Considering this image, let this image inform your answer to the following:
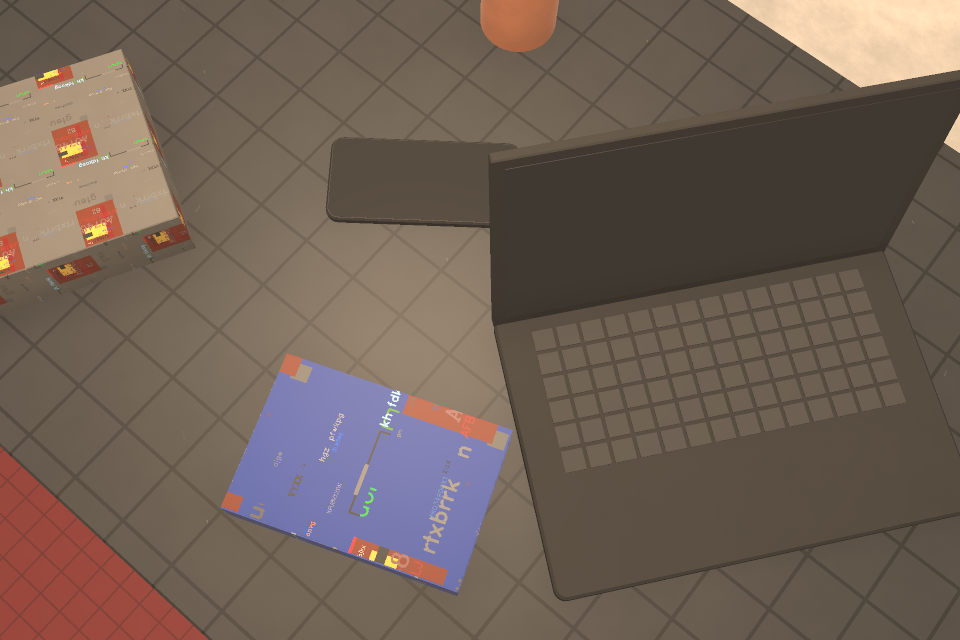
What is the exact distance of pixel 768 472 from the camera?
759mm

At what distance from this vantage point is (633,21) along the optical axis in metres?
0.91

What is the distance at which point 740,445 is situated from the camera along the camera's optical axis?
76.6cm

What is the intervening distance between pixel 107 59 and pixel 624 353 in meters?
0.46

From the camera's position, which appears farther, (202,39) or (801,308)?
(202,39)

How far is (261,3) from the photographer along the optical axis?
0.91 metres

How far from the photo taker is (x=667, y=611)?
0.74m

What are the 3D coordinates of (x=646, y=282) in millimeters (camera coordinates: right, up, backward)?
(126, 28, -786)

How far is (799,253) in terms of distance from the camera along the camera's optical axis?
0.80m

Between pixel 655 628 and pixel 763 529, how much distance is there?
10.5 cm

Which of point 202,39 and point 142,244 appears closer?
point 142,244

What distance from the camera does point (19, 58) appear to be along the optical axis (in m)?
0.88

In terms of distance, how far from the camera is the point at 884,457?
30.12 inches

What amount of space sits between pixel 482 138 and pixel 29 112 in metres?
0.35

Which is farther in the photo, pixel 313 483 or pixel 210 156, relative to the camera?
pixel 210 156

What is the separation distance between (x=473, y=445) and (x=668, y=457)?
0.14 m

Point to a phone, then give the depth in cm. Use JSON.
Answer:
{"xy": [410, 182], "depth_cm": 83.9}

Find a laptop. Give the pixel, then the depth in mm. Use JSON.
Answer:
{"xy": [720, 334], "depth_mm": 794}

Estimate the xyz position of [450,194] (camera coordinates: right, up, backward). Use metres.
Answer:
(-0.024, 0.101, -0.836)
